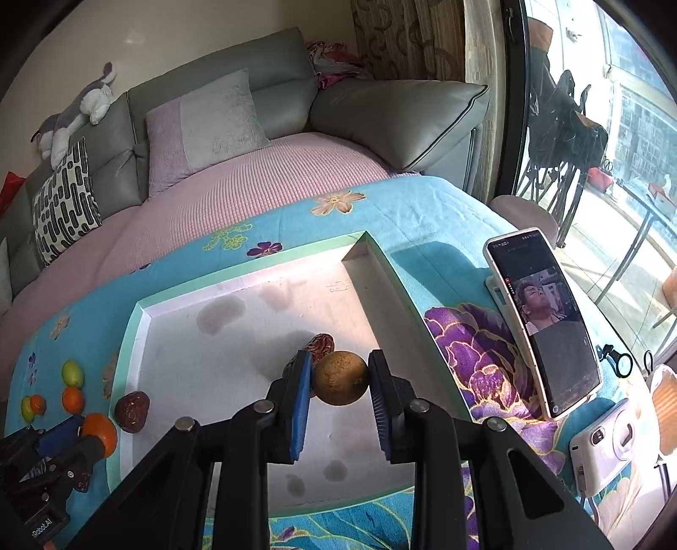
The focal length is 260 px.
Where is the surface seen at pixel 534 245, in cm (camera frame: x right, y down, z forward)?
(18.1, -4.2, 18.6)

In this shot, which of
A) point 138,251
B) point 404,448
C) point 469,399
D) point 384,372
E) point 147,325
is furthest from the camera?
point 138,251

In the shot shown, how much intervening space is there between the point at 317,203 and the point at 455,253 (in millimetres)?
221

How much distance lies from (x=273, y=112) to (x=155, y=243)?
2.146 ft

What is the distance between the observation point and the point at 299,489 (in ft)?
0.463

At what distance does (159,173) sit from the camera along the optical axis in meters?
0.590

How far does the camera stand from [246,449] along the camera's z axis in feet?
0.195

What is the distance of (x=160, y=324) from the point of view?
10.25 inches

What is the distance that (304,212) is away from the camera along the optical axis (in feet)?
1.219

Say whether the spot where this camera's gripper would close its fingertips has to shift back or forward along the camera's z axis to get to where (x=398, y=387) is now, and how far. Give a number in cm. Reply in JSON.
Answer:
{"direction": "back", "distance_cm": 3.6}

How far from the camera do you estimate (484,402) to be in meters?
0.160

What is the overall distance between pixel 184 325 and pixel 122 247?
397 mm

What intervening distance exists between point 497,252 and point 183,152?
80.0 cm

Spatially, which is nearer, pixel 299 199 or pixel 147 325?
pixel 147 325

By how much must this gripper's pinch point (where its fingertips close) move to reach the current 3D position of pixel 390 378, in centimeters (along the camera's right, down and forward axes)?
(2.0, -0.2, -3.2)

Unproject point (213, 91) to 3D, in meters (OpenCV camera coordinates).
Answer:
(-0.402, -0.651, 0.585)

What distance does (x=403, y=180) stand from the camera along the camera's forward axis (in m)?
0.413

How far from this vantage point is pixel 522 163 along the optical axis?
705 millimetres

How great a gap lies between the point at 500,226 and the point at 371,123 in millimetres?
401

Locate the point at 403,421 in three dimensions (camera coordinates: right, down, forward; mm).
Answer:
(22, 42, 75)

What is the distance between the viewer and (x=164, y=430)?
0.173 m

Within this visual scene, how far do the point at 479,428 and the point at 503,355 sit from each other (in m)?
0.142

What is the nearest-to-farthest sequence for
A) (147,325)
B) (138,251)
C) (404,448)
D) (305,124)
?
(404,448), (147,325), (138,251), (305,124)

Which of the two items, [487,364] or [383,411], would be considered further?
[487,364]

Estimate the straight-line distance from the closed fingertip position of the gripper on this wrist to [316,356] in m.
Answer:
0.058

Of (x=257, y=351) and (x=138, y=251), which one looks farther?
(x=138, y=251)

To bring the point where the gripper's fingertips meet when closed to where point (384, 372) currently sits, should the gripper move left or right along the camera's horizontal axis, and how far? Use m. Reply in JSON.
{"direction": "right", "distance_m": 0.018}
